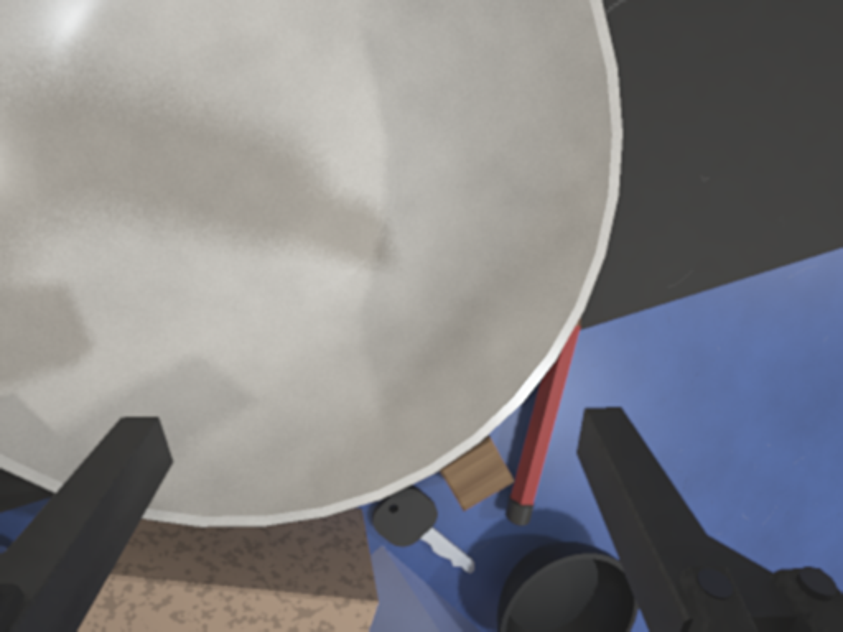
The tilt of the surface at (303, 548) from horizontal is 90 deg.
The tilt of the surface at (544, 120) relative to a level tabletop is 54 deg.
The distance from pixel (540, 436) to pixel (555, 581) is 7 cm.
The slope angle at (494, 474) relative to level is 1 deg.
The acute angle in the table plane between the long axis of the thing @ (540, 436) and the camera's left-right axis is 78 deg.
